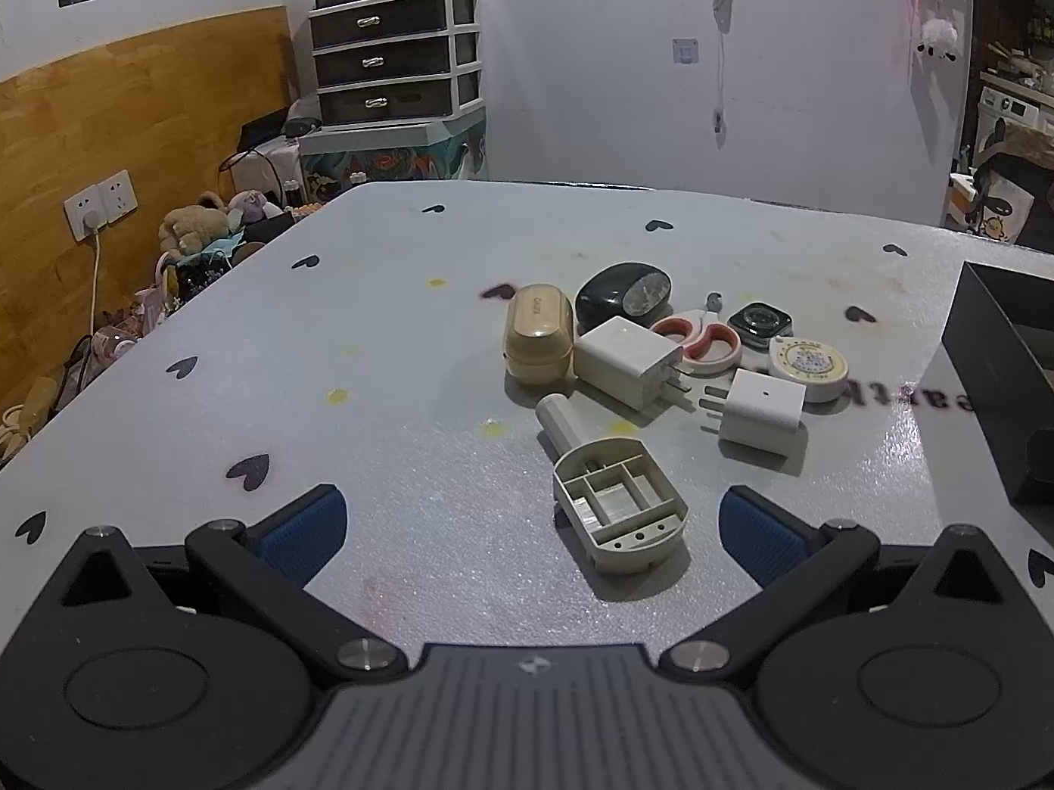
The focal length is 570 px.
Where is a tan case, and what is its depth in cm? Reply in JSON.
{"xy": [537, 332], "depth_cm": 32.1}
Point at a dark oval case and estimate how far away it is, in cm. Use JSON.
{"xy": [623, 287], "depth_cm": 37.2}
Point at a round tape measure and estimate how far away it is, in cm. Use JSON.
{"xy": [809, 363], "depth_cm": 31.3}
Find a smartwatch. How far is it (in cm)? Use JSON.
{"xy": [758, 325], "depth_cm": 36.0}
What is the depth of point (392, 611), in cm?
21.7
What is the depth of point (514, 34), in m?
1.117
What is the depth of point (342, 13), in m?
0.962
